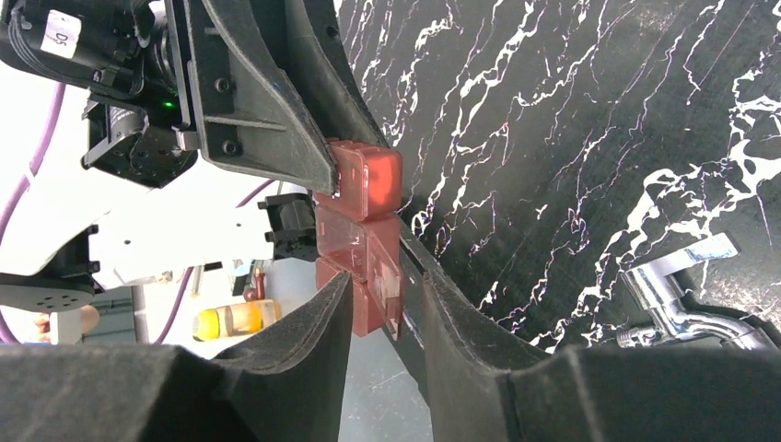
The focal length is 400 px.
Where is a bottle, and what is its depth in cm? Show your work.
Pixel: (239, 319)
Edge pixels: (193, 327), (279, 313)
Size in the image = sqrt((279 - 193)**2 + (327 - 313)**2) = 87 px
True size ~ 17.9 cm
Distance from the camera = focal length * true size / size in the image = 400 * 17.9 / 87 = 82.3 cm
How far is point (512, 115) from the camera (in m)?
0.384
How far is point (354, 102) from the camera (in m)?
0.183
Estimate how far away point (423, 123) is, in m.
0.490
